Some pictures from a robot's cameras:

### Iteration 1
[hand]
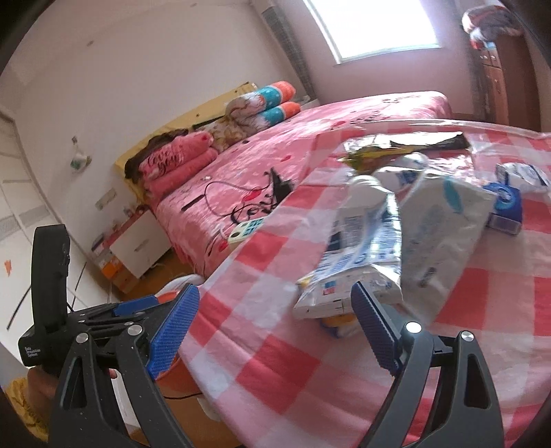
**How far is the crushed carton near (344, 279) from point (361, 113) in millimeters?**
1165

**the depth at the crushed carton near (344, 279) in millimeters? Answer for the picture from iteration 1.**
136


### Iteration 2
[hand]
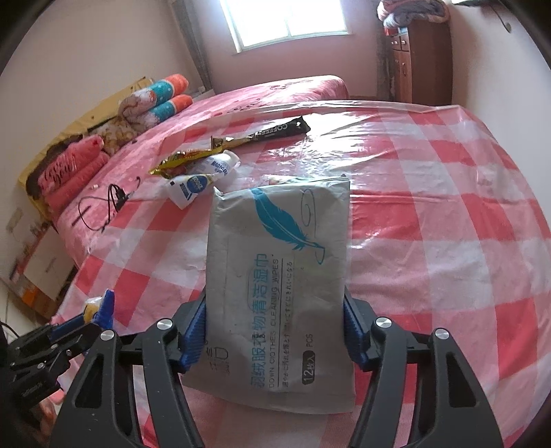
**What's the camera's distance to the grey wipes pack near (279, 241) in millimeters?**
106

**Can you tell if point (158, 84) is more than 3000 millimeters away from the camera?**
No.

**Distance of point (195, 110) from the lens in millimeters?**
1320

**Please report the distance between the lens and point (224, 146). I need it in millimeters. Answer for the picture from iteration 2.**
291

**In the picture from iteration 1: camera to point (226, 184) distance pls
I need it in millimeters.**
976

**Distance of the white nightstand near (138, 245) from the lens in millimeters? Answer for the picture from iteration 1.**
1520

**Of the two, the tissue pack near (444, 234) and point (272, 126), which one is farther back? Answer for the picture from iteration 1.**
point (272, 126)

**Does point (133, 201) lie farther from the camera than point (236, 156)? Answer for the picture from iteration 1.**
Yes.

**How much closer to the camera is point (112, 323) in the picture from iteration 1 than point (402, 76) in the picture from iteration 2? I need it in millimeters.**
1031

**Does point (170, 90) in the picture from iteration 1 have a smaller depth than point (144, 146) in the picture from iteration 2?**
No.

